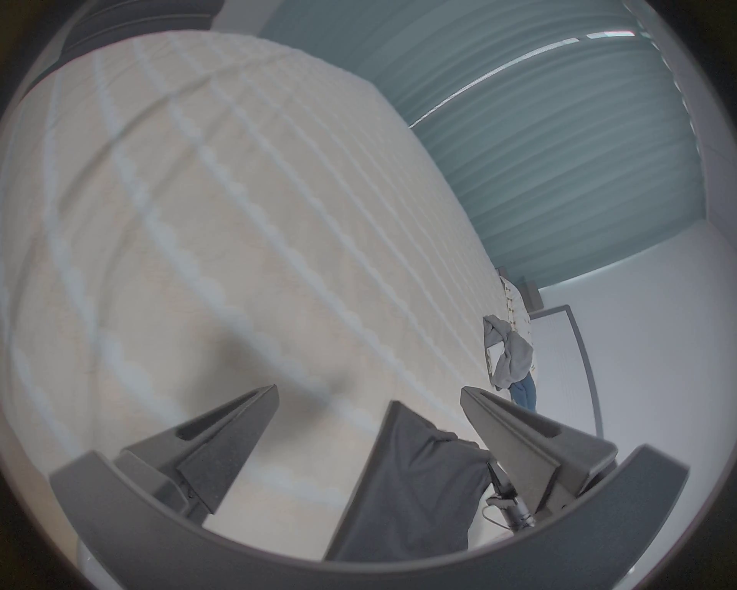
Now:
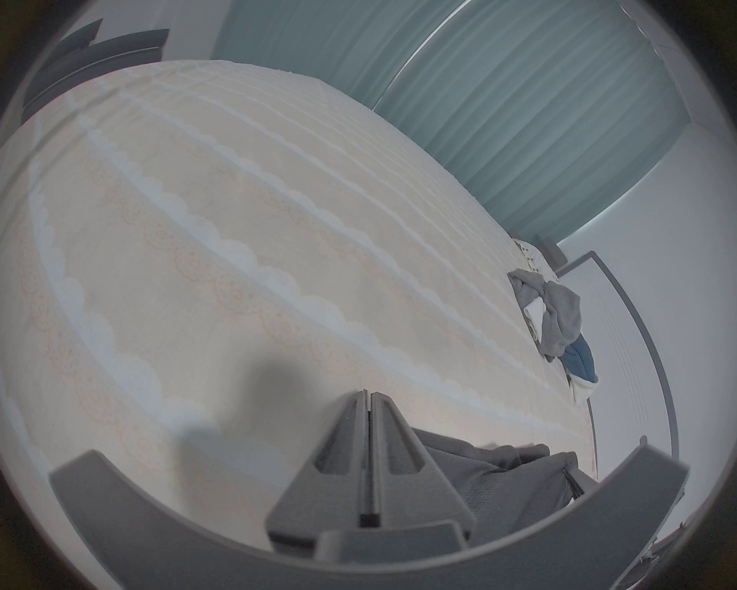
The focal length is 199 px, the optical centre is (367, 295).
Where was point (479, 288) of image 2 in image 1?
[458, 333]
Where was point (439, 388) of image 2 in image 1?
[425, 392]
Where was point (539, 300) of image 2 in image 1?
[501, 344]
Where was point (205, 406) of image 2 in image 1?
[348, 394]
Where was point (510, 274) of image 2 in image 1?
[485, 318]
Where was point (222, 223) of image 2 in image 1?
[346, 298]
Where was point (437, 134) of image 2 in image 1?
[462, 166]
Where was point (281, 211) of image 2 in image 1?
[370, 287]
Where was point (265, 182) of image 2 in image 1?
[360, 261]
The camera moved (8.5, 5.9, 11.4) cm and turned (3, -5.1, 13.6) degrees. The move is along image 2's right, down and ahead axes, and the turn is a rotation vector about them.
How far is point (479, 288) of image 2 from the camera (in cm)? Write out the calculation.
In image 1: (458, 333)
Lens distortion: too large to triangulate
Estimated depth ≈ 26.5 cm
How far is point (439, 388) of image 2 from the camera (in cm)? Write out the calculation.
In image 1: (425, 392)
Lens distortion: too large to triangulate
Estimated depth ≈ 13.0 cm
